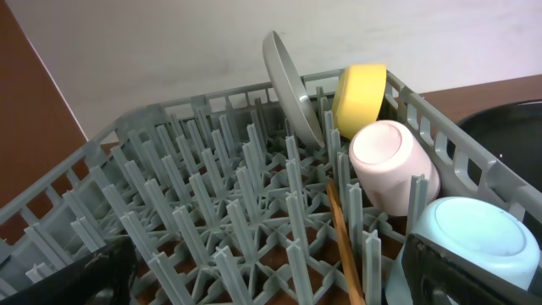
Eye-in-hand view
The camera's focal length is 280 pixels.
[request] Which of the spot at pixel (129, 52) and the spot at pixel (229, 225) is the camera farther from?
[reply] The spot at pixel (129, 52).
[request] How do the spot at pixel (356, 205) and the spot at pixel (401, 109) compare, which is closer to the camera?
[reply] The spot at pixel (356, 205).
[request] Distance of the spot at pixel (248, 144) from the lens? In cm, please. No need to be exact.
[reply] 34 centimeters.
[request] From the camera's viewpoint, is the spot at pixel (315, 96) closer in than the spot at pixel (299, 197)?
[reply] Nope.
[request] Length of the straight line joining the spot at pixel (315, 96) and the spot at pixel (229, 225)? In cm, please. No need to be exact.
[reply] 30 centimeters.
